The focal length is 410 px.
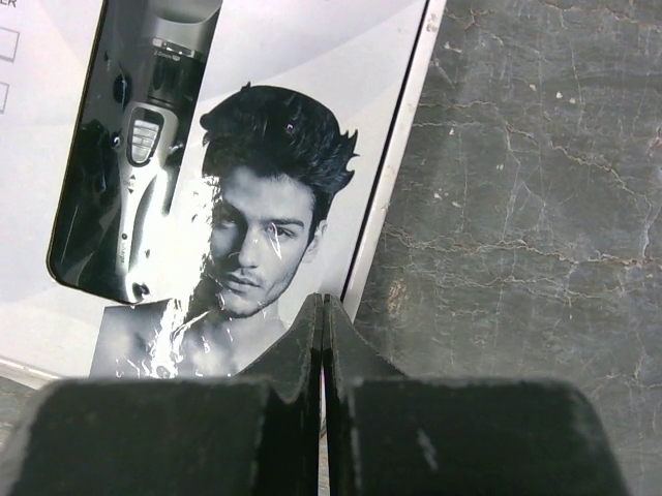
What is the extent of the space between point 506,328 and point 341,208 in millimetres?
120

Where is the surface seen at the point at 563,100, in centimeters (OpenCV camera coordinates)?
(11.7, -7.4, 20.0)

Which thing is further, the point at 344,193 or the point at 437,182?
the point at 437,182

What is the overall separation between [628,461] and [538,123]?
0.18 meters

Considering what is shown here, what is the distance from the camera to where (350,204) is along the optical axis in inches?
5.93

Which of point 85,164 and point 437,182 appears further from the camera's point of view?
point 437,182

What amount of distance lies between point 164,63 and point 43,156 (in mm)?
60

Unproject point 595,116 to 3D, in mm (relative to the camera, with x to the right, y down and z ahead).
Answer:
(133, -66, 200)

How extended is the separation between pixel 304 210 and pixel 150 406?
121 millimetres

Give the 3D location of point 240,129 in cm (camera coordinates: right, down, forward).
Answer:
(-3.3, -4.4, 15.0)

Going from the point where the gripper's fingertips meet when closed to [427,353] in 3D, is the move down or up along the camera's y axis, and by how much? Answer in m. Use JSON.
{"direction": "down", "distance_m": 0.035}

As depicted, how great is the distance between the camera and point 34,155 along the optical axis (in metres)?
0.16

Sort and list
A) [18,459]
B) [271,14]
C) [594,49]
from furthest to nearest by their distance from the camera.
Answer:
[594,49], [271,14], [18,459]

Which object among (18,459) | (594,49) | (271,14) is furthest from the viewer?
(594,49)

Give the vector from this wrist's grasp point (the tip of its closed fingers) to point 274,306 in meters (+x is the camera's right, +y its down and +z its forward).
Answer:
(-0.019, 0.001, 0.006)

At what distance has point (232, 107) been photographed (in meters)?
0.15

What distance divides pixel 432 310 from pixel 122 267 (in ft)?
0.48

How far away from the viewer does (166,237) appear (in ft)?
0.51

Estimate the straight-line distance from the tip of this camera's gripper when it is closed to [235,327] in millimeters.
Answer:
36

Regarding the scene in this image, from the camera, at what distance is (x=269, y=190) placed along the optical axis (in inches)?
5.95

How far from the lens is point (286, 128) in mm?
149

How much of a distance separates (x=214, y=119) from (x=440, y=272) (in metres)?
0.13

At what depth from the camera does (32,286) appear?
0.16m

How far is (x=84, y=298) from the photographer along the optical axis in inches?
6.25

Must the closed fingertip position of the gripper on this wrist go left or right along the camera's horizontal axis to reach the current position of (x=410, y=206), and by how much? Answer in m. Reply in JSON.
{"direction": "right", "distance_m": 0.044}

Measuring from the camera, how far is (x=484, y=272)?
0.21 meters

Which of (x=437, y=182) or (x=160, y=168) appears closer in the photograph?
(x=160, y=168)
